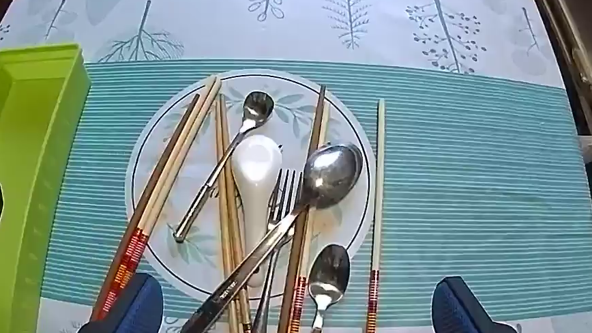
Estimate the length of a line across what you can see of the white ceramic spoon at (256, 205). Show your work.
Physical span ≈ 9.0 cm
Edges: (256, 134), (256, 245)
Span in the image = 245 - 134 = 111 px
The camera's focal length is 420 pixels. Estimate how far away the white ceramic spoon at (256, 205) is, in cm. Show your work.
Distance = focal length · physical span / span in the image = 420 · 9.0 / 111 = 34.1 cm
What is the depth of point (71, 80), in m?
0.323
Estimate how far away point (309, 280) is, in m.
0.302
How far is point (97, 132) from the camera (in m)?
0.350
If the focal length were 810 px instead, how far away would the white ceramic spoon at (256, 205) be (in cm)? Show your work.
Distance = focal length · physical span / span in the image = 810 · 9.0 / 111 = 65.7 cm
